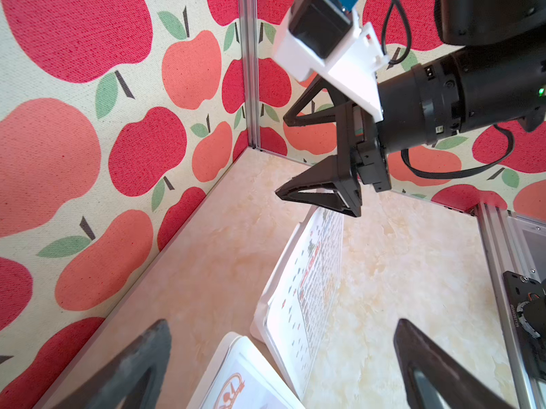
Relative to point (128, 242), point (463, 155) is further back by 112 mm.
Relative to point (468, 387), point (76, 198) is further back by 300 mm.
Relative to point (357, 203), point (53, 212) is further back by 142 mm.
The depth at point (84, 158) is 354 mm.
